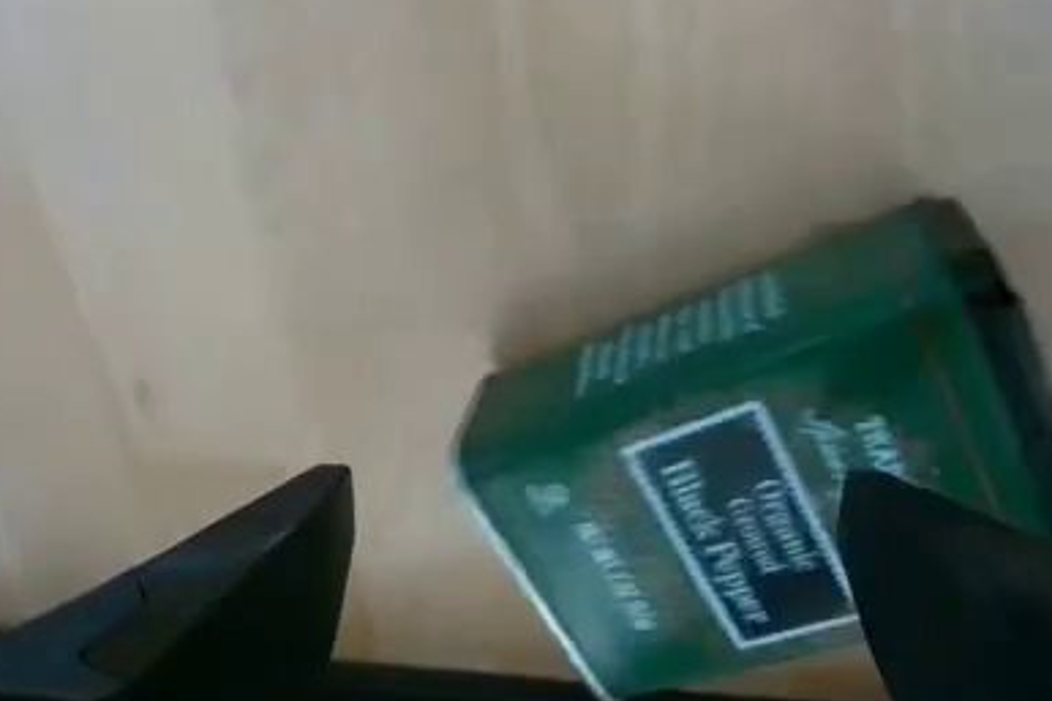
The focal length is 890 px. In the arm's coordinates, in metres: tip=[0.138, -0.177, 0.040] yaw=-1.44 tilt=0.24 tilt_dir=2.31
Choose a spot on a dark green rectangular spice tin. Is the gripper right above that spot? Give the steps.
Dark green rectangular spice tin: at (769, 470)
Spot straight below the gripper: (588, 422)
Gap right in the picture ≈ 0.025 m
Gap up in the picture ≈ -0.002 m
Picture right, in the arm's axes = (cos(yaw), sin(yaw)) = (cos(-1.44), sin(-1.44)) = (0.130, -0.991)
Picture up, in the arm's axes = (-sin(yaw), cos(yaw)) = (0.991, 0.130)
Move = gap right × picture right + gap up × picture up = 0.025 × (0.130, -0.991) + (-0.002) × (0.991, 0.130) = (0.001, -0.025) m
Target = tip + move = (0.138, -0.177) + (0.001, -0.025) = (0.139, -0.202) m
Distance to move = √(0.001² + (-0.025)²) = 0.025 m
Lined up (within 0.02 m)? 0.025 ≥ 0.02, so no
